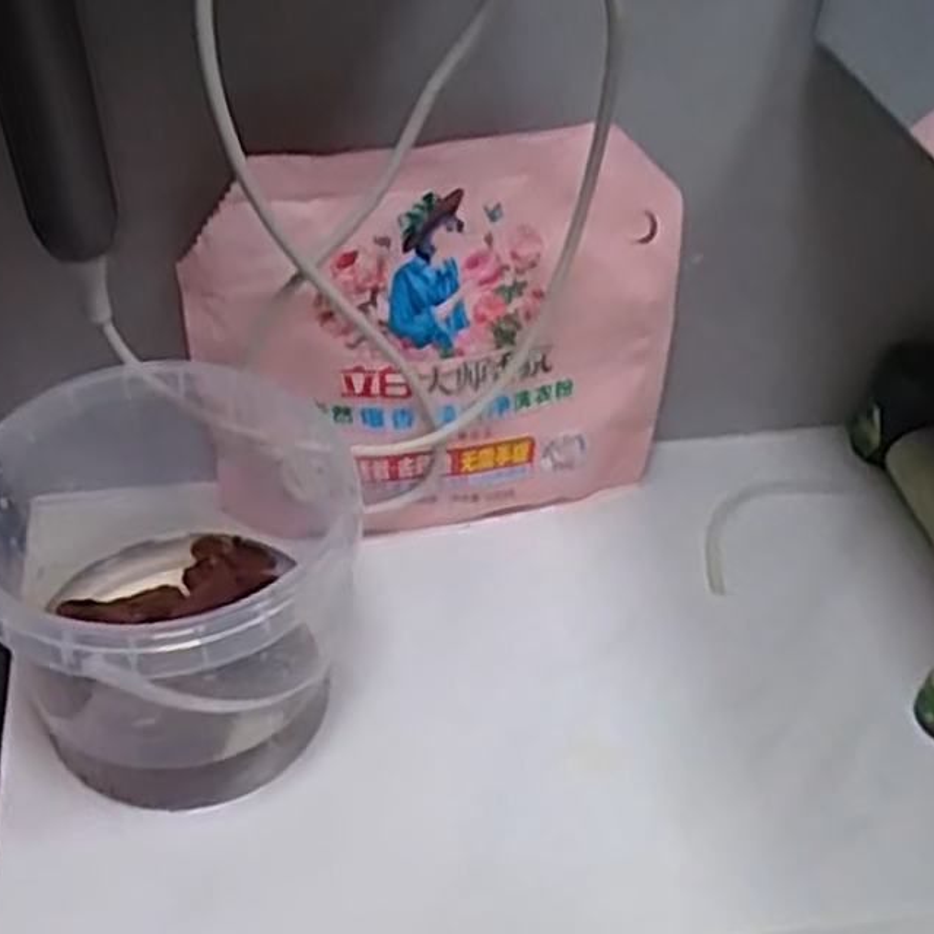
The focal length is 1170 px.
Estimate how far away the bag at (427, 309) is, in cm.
59.8
